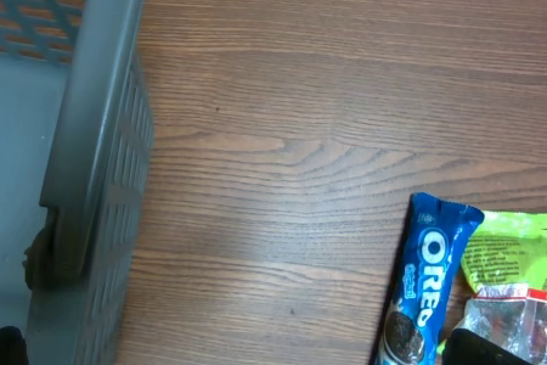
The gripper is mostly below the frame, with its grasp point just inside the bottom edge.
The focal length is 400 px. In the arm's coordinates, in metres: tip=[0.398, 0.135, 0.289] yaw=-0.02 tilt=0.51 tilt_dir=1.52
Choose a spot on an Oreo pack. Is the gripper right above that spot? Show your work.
Oreo pack: at (444, 220)
Spot straight below the gripper: (221, 260)
Gap right in the image ≈ 0.205 m
Gap up in the image ≈ 0.040 m
Image right, in the arm's axes = (cos(yaw), sin(yaw)) = (cos(-0.02), sin(-0.02)) = (1.000, -0.020)
Image up, in the arm's axes = (-sin(yaw), cos(yaw)) = (0.020, 1.000)
Move = gap right · image right + gap up · image up = 0.205 · (1.000, -0.020) + 0.040 · (0.020, 1.000) = (0.206, 0.036) m
Target = tip + move = (0.398, 0.135) + (0.206, 0.036) = (0.604, 0.171) m
Length of the move = √(0.206² + 0.036²) = 0.209 m
Lined up (within 0.02 m)? 0.209 ≥ 0.02, so no
